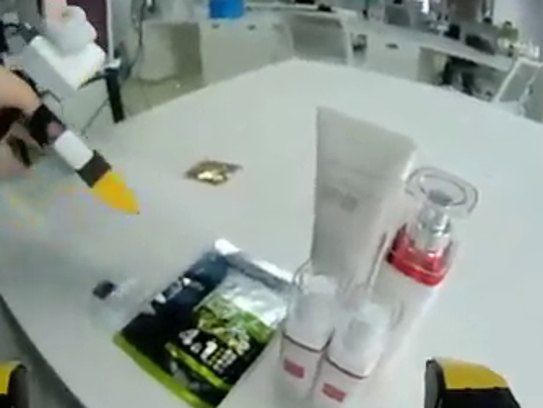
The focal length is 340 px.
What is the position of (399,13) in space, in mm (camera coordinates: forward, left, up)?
(3486, -1594, 2260)

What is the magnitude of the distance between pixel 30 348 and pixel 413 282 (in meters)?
0.329

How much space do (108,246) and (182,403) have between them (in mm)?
216

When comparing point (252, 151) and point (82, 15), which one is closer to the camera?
point (82, 15)

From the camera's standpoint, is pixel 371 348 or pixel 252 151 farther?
pixel 252 151

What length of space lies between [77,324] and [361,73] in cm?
107.7

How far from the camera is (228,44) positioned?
8.865 ft

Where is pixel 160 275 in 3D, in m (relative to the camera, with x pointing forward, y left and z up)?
(0.331, 0.112, -0.073)

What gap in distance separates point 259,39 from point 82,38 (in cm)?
254.2

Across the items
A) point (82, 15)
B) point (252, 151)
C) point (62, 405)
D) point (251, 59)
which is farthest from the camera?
point (251, 59)

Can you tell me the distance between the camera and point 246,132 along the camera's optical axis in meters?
0.625

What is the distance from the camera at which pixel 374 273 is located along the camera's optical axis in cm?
19.5

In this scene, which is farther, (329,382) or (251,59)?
(251,59)

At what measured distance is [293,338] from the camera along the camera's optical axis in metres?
0.184

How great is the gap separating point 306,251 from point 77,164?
0.802 feet

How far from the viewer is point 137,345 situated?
25.9 centimetres

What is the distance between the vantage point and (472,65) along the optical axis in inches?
108.94

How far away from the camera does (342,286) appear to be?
171 mm

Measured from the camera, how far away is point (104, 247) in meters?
0.360

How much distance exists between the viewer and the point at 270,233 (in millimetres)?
389

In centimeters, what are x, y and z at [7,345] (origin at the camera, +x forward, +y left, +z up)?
(24.1, 25.3, -13.8)

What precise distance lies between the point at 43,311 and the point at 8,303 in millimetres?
52

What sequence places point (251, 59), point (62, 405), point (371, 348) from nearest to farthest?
point (371, 348) → point (62, 405) → point (251, 59)
